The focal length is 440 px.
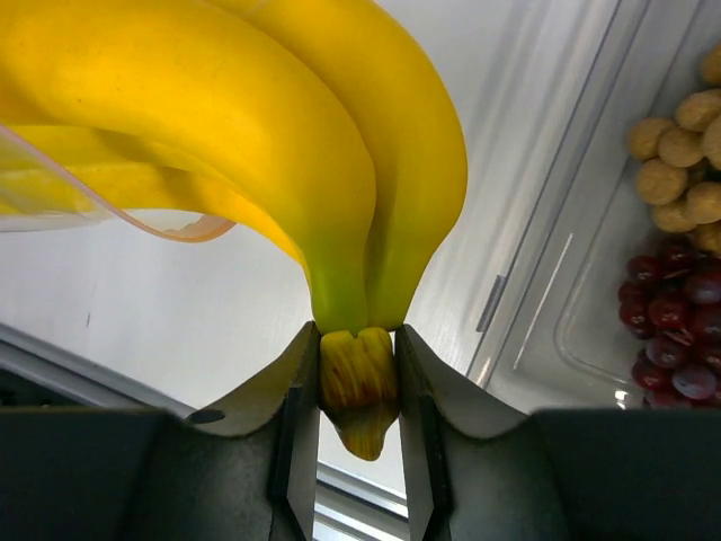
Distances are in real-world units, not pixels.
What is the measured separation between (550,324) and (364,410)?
249 mm

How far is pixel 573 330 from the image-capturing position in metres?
0.325

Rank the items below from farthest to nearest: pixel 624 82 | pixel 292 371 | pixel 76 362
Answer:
pixel 76 362, pixel 624 82, pixel 292 371

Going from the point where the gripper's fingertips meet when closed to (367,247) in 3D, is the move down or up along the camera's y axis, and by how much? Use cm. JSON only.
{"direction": "up", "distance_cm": 2.7}

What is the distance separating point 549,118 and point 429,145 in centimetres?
22.7

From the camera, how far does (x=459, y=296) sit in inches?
13.43

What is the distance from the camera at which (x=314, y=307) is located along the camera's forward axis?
127 mm

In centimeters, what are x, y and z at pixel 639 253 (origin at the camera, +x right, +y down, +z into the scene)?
(19.1, -1.6, 30.5)

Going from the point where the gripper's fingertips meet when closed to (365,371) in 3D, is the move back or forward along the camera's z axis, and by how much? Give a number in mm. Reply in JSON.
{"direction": "back", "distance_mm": 30}

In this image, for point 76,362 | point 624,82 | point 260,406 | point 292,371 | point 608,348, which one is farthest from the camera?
point 76,362

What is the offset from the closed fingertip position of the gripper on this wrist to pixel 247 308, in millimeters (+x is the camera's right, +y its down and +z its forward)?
(-101, 9, 237)

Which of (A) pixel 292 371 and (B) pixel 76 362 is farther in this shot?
(B) pixel 76 362

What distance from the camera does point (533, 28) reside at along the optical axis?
0.971 feet

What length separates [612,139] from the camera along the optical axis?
29.7cm

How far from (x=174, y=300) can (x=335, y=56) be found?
34.6 cm

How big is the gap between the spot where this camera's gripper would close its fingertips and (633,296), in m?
0.223

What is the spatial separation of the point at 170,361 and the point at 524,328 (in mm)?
319

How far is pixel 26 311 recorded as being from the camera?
0.449 metres

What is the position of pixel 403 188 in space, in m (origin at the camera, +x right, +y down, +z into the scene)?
(0.011, -0.024, 0.121)

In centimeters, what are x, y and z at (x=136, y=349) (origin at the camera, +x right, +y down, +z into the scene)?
(-22.1, 7.2, 42.4)

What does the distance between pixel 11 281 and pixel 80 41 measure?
465 millimetres

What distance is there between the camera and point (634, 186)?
0.979ft

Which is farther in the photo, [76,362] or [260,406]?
[76,362]

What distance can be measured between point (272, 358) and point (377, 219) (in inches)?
11.58

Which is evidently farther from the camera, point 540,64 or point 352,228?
point 540,64

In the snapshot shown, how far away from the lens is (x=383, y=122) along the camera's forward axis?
0.116m

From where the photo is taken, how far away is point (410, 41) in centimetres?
11.7
